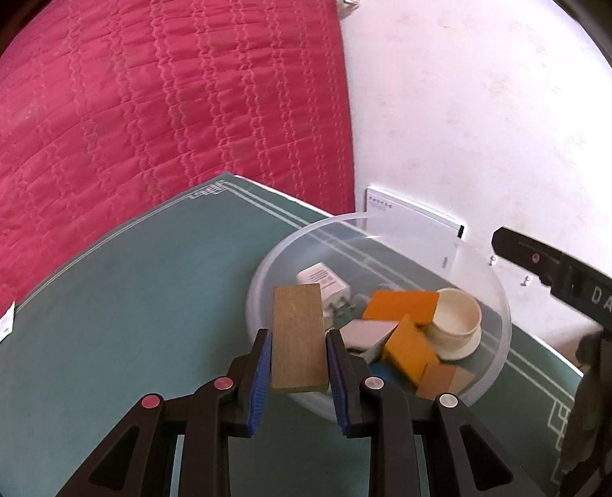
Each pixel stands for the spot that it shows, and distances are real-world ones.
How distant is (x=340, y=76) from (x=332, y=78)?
1.65 inches

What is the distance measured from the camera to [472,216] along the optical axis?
640mm

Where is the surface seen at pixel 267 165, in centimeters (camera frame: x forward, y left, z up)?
(65.6, 10.6, 23.1)

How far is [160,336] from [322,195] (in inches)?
28.62

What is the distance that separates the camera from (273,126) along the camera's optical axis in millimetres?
620

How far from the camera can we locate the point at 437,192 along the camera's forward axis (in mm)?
708

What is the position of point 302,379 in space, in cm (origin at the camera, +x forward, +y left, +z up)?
(10.1, 0.1, -5.9)

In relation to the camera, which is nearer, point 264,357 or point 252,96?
point 264,357

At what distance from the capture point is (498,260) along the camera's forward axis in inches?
24.21

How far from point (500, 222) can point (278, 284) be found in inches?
27.79

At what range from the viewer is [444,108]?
54.7 centimetres

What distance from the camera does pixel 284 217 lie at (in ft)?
1.154

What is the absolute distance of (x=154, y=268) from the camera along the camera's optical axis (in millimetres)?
291

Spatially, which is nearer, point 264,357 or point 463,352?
point 264,357

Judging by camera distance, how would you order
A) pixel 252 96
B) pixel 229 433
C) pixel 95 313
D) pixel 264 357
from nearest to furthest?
pixel 229 433 → pixel 264 357 → pixel 95 313 → pixel 252 96

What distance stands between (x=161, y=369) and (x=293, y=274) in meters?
0.154

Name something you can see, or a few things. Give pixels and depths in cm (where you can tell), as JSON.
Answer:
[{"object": "green felt table", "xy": [138, 311], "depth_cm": 23.1}, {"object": "flat rectangular brown wooden block", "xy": [298, 337], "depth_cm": 11.6}, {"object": "orange block", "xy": [404, 307], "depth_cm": 17.1}, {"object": "white charger plug", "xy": [324, 281]}, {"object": "cream cup", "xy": [456, 321], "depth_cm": 16.1}, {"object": "round clear plastic bowl", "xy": [496, 289]}]

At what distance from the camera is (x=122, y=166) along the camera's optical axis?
1.350ft
